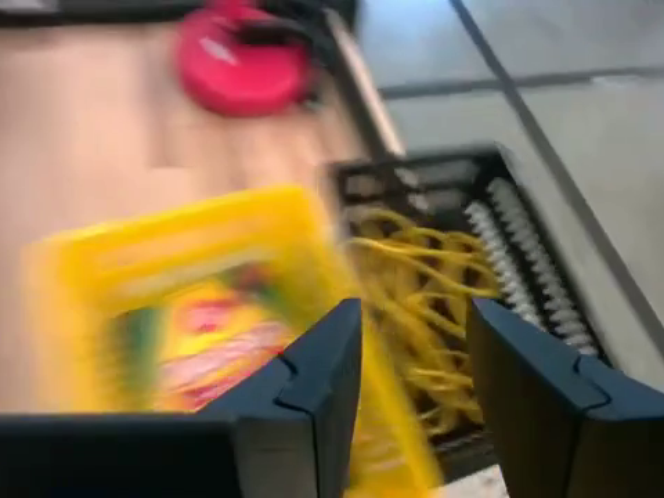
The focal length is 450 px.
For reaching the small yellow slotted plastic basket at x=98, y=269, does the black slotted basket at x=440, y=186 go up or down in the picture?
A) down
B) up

A

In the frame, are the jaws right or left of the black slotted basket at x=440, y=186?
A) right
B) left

B

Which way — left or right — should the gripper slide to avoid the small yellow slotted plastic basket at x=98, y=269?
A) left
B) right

B

